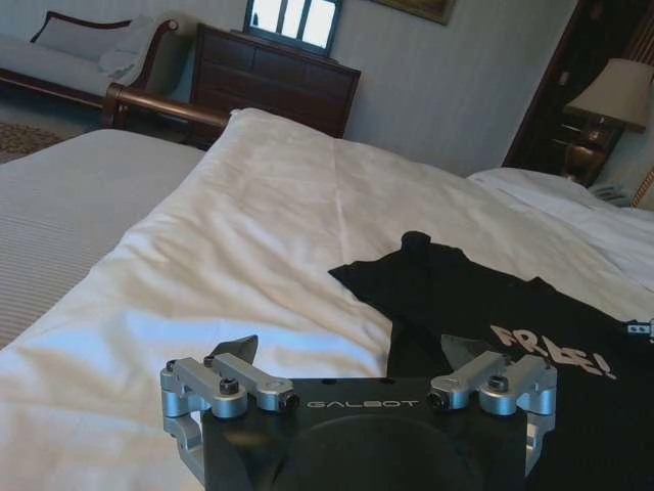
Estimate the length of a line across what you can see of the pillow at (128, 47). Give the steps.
Real size: about 47.4 cm
Edges: (105, 74), (151, 22)
Size in pixels = sqrt((151 - 105)^2 + (74 - 22)^2) = 69 px
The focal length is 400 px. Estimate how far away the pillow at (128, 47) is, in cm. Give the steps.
Depth = focal length * real size / size in pixels = 400 * 47.4 / 69 = 274.8 cm
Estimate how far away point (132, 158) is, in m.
1.268
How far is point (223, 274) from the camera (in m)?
0.487
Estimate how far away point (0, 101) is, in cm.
275.5
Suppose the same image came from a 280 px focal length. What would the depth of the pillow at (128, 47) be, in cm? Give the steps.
Depth = focal length * real size / size in pixels = 280 * 47.4 / 69 = 192.3 cm
